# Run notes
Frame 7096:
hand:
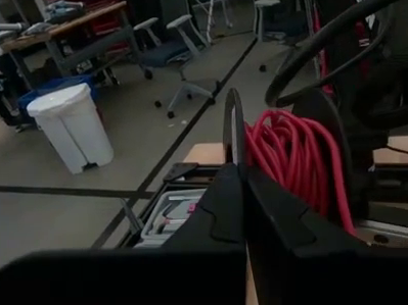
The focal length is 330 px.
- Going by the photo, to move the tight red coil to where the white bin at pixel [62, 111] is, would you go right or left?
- Left
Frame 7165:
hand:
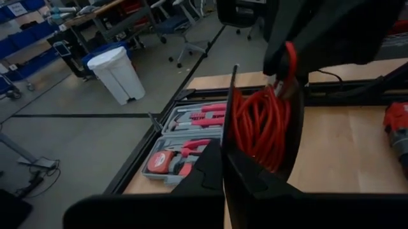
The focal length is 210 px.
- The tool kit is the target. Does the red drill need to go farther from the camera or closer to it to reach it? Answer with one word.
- Farther
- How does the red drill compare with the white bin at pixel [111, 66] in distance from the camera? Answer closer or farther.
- Closer
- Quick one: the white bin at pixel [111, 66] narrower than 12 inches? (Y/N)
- N
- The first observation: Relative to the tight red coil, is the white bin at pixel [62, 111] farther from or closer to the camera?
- Farther
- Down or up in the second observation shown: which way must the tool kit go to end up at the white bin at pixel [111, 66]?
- Up
